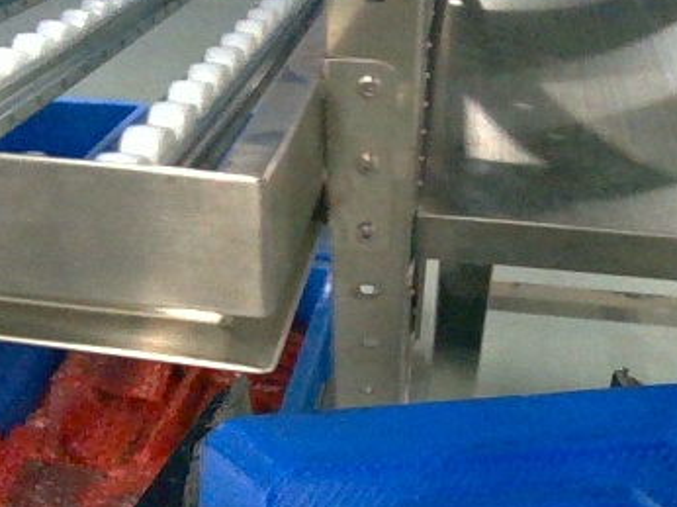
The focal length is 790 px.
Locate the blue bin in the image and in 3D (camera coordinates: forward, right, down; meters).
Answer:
(10, 506), at (0.734, -0.299, 0.231)

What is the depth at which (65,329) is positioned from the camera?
36.8 cm

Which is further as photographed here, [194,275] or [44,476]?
[44,476]

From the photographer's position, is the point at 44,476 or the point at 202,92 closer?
the point at 202,92

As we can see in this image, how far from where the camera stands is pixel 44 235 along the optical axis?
1.085 ft

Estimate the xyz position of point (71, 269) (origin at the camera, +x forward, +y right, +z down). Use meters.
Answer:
(0.337, -0.112, 0.007)

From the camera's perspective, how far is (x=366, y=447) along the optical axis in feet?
0.215

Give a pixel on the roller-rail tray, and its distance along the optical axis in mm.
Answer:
[10,204], 325 mm

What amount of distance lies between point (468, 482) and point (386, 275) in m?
0.440

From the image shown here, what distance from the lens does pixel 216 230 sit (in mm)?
318

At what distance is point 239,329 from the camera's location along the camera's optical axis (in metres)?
0.375

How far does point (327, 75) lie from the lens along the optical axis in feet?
1.356

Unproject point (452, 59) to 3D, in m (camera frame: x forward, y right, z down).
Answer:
(0.702, 0.102, -0.173)

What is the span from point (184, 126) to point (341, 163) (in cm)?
8.9

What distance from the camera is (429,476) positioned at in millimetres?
64

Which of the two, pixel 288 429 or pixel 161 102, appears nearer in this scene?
pixel 288 429

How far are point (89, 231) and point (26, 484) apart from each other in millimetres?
524

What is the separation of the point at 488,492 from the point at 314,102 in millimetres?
353

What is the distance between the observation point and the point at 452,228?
51.6 cm
